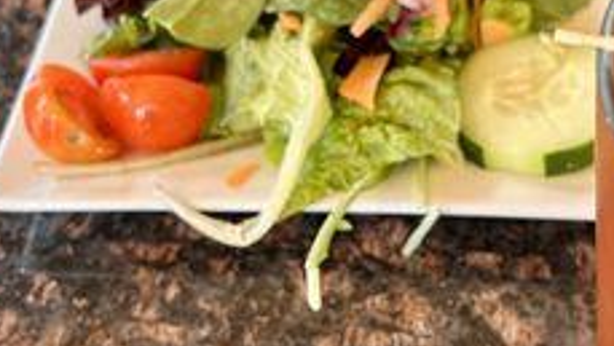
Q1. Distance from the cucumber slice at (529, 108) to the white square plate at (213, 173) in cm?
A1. About 9.5 centimetres.

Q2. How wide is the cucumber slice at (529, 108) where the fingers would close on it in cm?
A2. Somewhere near 4.1 centimetres.

